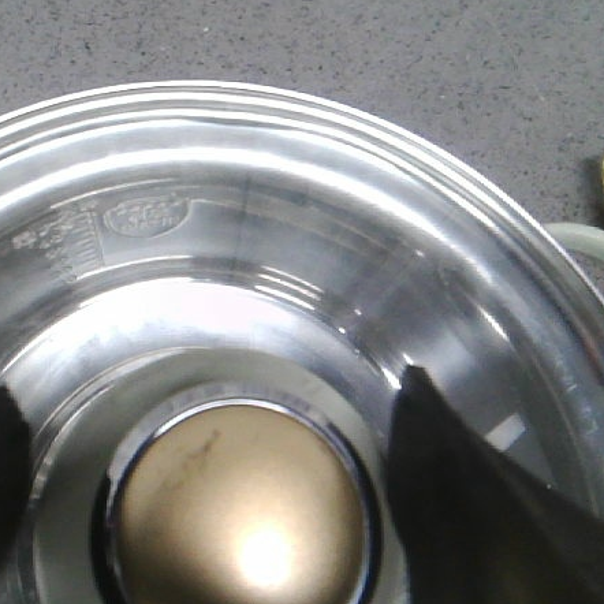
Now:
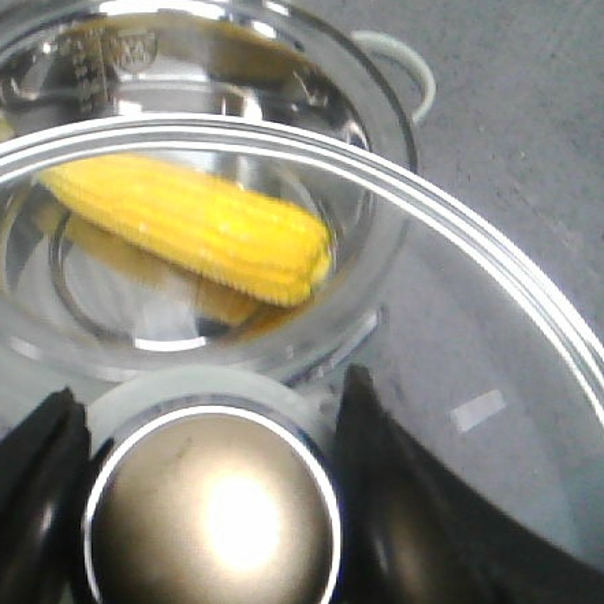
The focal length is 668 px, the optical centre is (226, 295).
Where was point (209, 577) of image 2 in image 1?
moved
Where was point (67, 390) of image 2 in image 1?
on the gripper
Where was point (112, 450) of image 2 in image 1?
moved
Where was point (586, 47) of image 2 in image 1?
out of view
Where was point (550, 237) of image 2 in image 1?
out of view
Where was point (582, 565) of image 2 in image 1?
on the gripper
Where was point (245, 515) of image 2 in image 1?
moved
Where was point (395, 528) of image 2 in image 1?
on the gripper
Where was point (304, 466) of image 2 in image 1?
moved
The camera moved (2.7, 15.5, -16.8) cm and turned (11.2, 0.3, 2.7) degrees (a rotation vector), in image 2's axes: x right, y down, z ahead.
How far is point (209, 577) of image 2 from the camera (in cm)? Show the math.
Match in image 1: it moved, so can't triangulate
Estimated depth ≈ 9.6 cm
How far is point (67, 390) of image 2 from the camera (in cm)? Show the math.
Match in image 1: it moves with the camera, so can't triangulate
Estimated depth ≈ 11.5 cm
